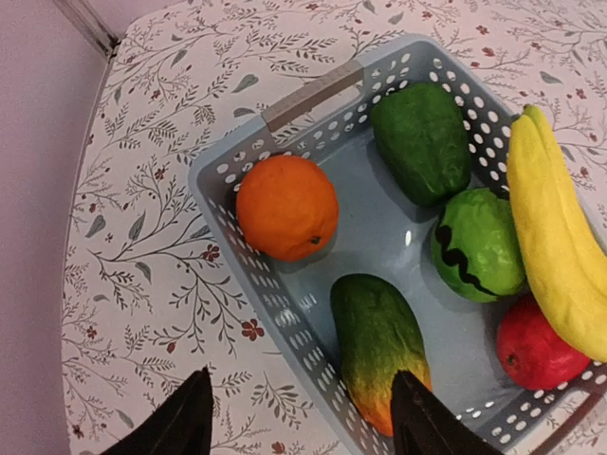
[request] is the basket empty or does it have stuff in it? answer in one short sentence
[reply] it has several fruits and veggies in it.
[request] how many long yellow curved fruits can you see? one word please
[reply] one
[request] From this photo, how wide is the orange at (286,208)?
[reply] 69 millimeters
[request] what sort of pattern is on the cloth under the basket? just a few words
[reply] small flowers and leafy sprigs
